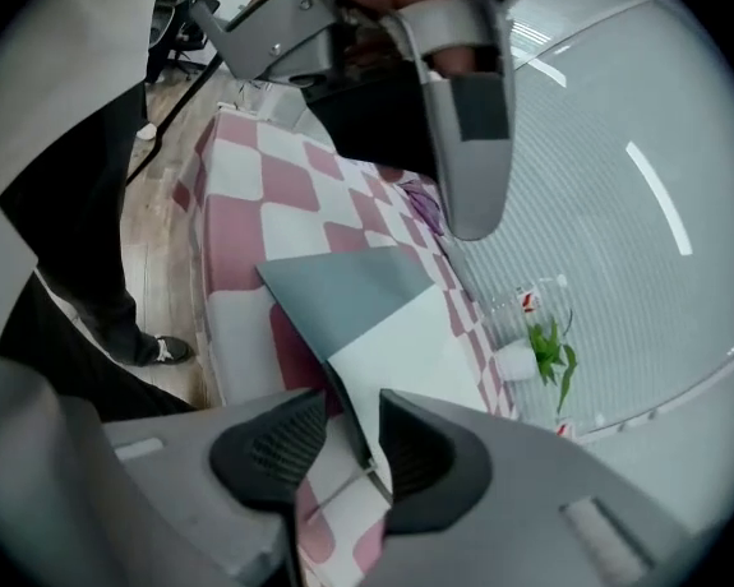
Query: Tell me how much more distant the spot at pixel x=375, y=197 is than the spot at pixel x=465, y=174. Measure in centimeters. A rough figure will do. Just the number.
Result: 26
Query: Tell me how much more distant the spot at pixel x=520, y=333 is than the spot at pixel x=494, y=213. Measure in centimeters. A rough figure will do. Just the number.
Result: 39
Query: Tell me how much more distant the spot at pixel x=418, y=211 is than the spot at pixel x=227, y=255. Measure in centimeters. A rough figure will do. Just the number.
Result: 38
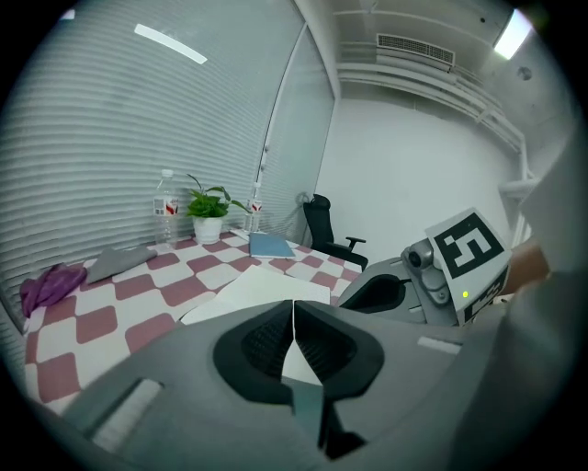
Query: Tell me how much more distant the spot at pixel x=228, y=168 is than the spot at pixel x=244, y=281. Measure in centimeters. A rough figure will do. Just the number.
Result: 25
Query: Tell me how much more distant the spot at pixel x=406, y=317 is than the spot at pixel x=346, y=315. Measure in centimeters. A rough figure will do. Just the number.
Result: 3
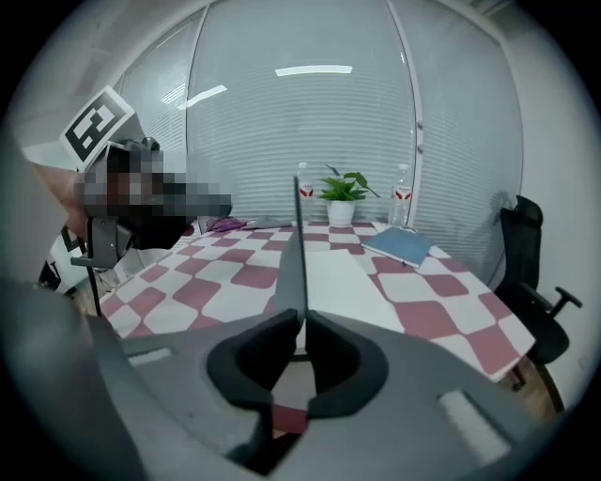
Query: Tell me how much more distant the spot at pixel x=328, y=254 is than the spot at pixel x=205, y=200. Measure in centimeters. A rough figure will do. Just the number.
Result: 19
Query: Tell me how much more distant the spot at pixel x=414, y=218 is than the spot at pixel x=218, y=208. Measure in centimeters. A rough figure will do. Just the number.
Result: 42
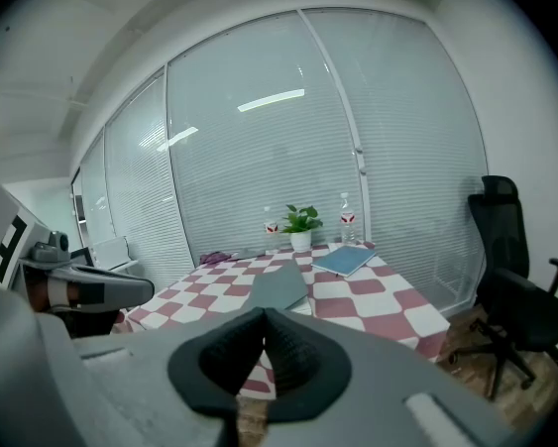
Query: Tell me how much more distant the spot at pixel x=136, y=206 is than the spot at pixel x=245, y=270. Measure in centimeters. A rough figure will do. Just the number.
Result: 37
